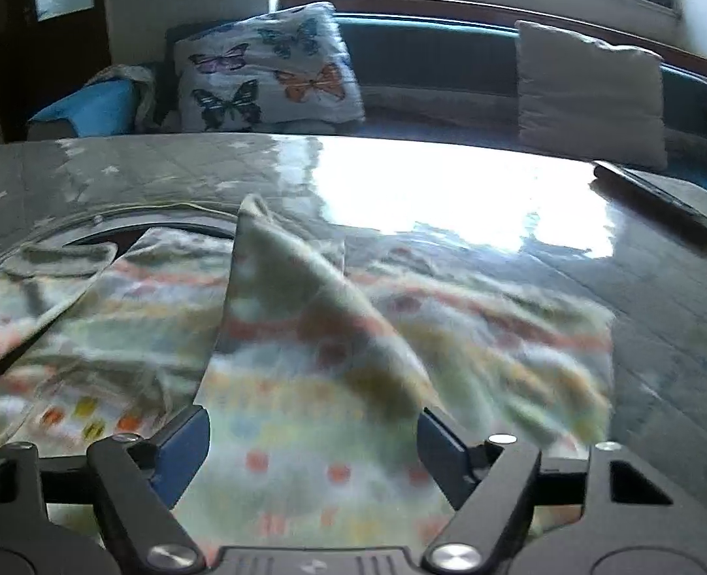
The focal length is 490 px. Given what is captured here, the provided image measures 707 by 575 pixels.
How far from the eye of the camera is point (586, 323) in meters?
0.28

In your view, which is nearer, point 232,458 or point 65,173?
point 232,458

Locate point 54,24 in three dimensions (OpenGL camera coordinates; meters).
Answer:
(-1.592, 1.457, -1.985)

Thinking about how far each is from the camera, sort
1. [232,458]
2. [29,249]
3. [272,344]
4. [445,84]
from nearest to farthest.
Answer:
[232,458] → [272,344] → [29,249] → [445,84]

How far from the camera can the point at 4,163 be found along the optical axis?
525mm

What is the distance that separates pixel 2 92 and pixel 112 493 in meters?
3.02

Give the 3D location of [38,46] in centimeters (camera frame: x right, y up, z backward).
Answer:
(-173.4, 138.2, -205.3)

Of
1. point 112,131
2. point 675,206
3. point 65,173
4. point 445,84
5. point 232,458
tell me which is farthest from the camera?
point 445,84

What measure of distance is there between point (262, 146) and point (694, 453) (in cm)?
49.6

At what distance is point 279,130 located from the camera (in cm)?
152.1

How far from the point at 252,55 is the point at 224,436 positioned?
1.61 metres

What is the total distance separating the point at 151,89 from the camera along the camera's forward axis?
1.58 meters

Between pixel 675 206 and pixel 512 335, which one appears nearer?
pixel 512 335

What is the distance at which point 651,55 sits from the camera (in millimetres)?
1435

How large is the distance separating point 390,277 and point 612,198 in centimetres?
29.1

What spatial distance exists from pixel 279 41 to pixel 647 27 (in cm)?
203.1

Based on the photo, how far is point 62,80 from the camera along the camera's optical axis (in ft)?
7.04

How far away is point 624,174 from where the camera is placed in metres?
0.46

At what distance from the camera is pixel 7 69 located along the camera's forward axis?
6.687 ft

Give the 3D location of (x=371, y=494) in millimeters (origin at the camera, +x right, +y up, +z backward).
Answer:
(8, -82, -182)

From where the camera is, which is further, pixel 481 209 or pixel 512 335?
pixel 481 209

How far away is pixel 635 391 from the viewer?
23.6 cm

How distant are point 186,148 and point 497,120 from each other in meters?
1.48
